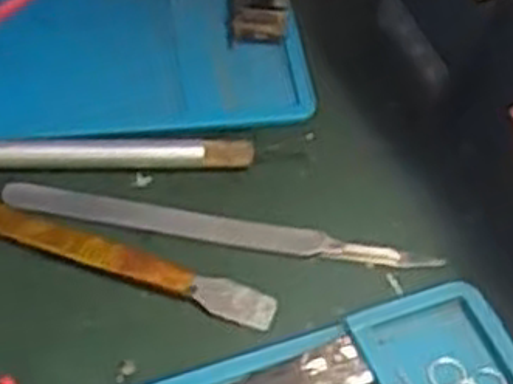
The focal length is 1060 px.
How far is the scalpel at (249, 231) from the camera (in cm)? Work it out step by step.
Edge pixels: (2, 195), (439, 268)
Real size ≈ 13.1 cm
Apparent size = √((439 − 2)² + (268 − 195)²) = 443 px
Distance = focal length × real size ÷ apparent size = 1060 × 13.1 ÷ 443 = 31.3 cm
